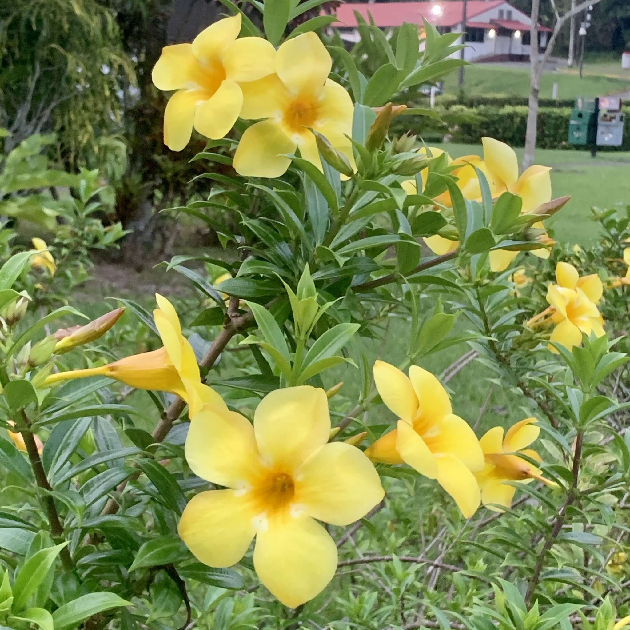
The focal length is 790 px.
How wide do my fingers need to spread to hold the branch located at (46, 490) (cm)?
0.5 cm.
How wide do my fingers need to spread to hold the yellow flower located at (275, 491) (cm)?
9.5 cm.
How wide do my fingers need to spread to hold the plant stem located at (559, 518) (cm)?
0.6 cm.
